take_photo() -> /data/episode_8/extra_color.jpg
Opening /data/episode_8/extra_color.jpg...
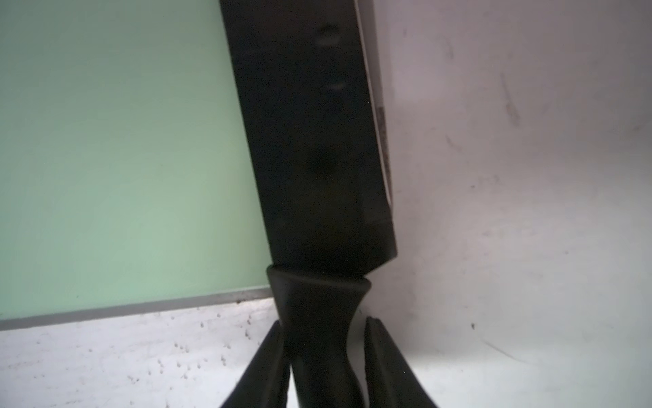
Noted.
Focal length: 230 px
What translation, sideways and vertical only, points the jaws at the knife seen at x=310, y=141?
0.6 cm left and 7.1 cm up
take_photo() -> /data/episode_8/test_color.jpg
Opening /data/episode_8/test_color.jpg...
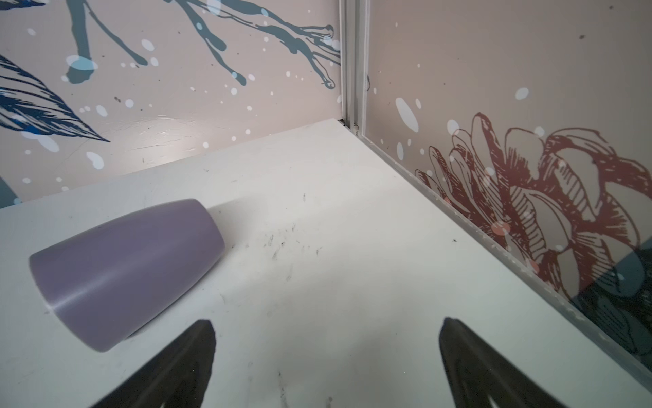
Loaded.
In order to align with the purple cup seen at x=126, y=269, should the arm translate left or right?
left
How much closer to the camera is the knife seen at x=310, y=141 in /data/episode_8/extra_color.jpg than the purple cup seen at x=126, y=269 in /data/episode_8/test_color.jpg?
9.1 cm
